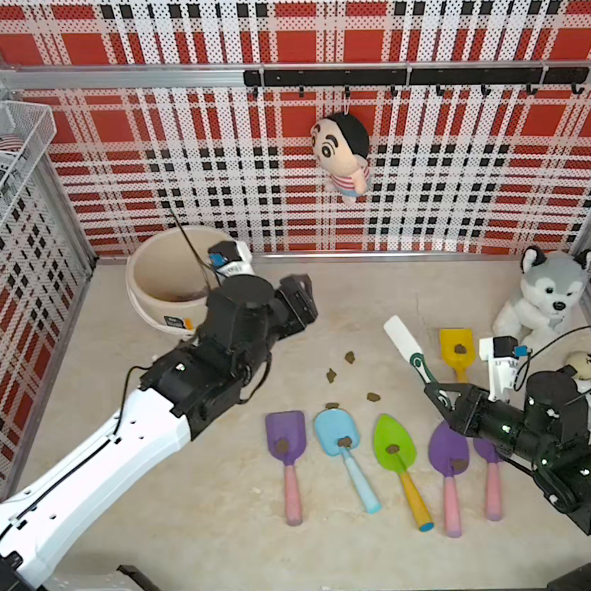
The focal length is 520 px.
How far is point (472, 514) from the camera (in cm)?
85.8
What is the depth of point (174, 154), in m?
1.07
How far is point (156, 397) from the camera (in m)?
0.51
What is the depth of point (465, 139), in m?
1.05
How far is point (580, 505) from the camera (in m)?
0.57
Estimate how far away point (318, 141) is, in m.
0.95
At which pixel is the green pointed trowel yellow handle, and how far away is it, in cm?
(393, 442), 94.0 cm
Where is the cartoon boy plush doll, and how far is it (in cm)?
(341, 141), 92.0 cm
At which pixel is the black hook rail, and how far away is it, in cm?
(528, 76), 90.3 cm
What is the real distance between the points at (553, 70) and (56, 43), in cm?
85.4
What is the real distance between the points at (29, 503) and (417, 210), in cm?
99.3
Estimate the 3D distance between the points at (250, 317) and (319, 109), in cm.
60.3
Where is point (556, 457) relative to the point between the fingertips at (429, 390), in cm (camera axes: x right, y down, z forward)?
11.1, 5.0, -17.7
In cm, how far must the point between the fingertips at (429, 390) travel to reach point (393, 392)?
21.9
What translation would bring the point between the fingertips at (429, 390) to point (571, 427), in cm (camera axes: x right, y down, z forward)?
12.1, 1.2, -19.2
